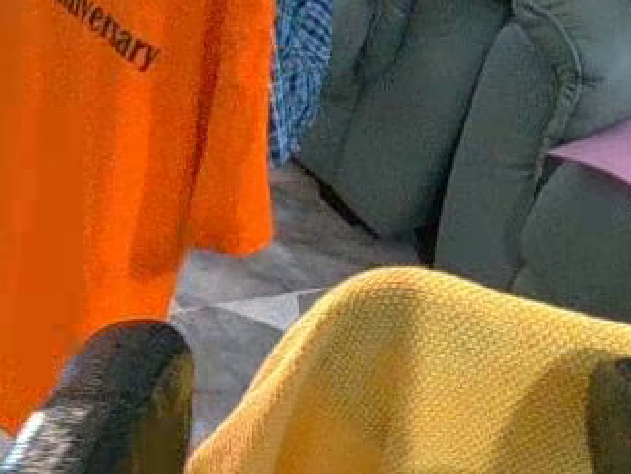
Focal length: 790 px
<question>the surface at x=482, y=67 further than 200 cm from cam
(yes/no)</question>
<answer>no</answer>
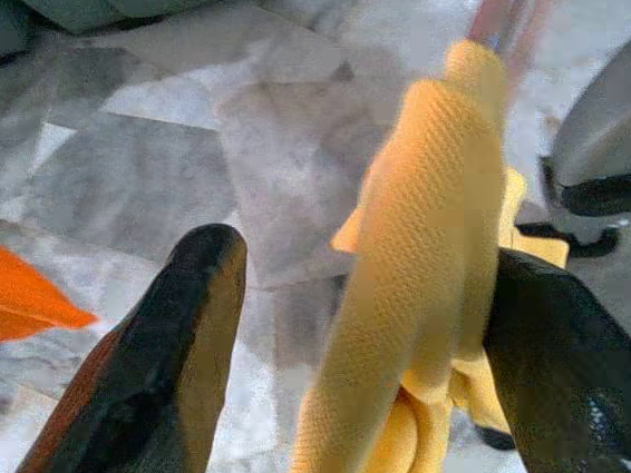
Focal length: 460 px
<question>the surface at x=332, y=55 further than 220 cm from cam
(yes/no)</question>
<answer>no</answer>
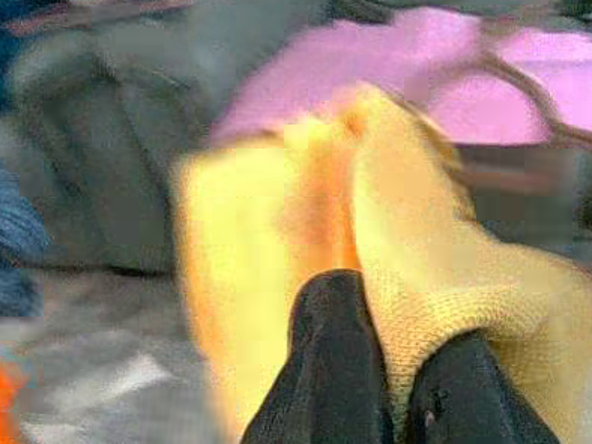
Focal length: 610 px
<question>the surface at x=514, y=93 further than 50 cm from cam
(yes/no)</question>
<answer>yes</answer>
